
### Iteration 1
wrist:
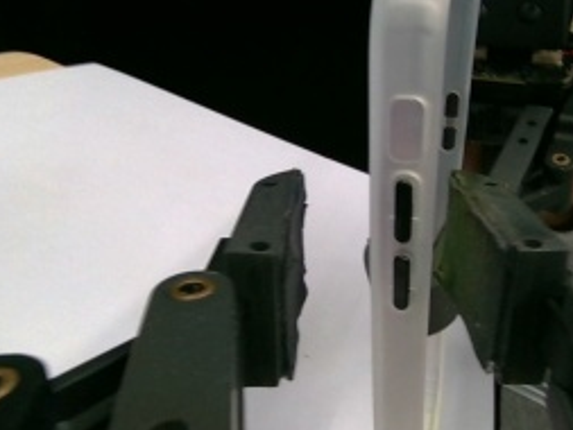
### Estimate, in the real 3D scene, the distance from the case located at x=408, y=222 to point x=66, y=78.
54.4 cm.


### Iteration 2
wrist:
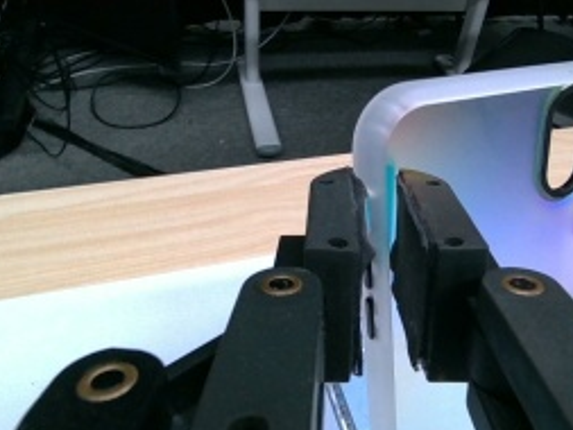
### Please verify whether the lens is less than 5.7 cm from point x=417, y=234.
No.

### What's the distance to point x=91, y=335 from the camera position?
21.3 cm.

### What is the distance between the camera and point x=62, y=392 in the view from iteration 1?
6.7 cm.

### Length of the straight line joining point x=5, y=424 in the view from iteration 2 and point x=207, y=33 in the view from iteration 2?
174.4 cm.

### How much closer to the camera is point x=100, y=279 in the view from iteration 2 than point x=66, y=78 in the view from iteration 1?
28.2 cm.

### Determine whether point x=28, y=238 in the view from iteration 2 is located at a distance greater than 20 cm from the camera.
Yes.

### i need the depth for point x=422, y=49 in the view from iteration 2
190.1 cm.

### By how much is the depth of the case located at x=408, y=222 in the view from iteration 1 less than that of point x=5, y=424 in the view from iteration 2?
10.9 cm.

